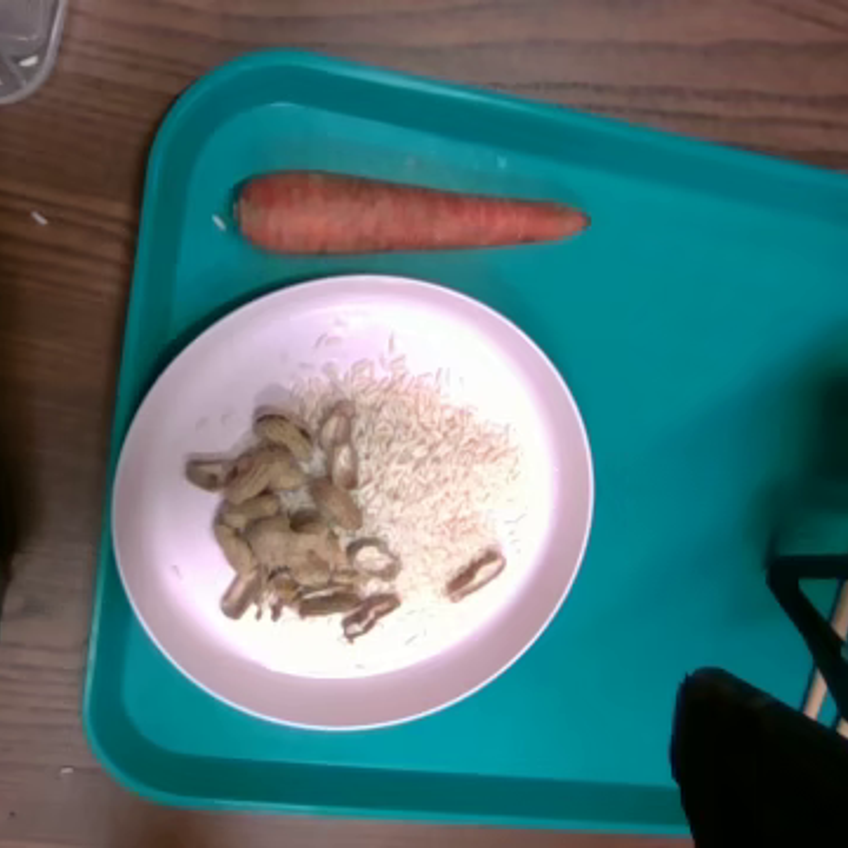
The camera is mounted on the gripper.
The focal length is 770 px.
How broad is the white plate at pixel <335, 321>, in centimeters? Close to 18.7 centimeters.
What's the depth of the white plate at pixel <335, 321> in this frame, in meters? Roughly 0.285 meters from the viewpoint.
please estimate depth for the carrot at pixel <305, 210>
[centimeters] It's about 25.6 centimeters away.
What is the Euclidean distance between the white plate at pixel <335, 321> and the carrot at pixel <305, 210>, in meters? It's about 0.045 meters.
